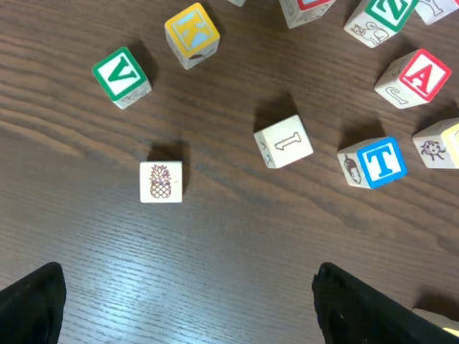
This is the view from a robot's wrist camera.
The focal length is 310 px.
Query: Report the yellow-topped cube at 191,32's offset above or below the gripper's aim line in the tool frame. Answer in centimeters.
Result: 6.5 up
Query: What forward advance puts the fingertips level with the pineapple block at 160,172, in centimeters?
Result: 13.0
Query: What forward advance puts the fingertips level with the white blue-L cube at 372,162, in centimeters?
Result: 13.4
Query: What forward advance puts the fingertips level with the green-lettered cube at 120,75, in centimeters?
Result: 15.9
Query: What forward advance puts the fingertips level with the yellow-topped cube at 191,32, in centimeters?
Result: 17.2
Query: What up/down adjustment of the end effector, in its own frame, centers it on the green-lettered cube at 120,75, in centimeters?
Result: 3.7 up
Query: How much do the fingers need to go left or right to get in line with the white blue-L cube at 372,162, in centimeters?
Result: 13.5 right
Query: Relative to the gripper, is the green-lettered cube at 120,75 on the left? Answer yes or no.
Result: Yes
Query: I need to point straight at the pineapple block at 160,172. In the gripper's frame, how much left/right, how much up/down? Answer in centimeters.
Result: 1.8 left and 2.6 down
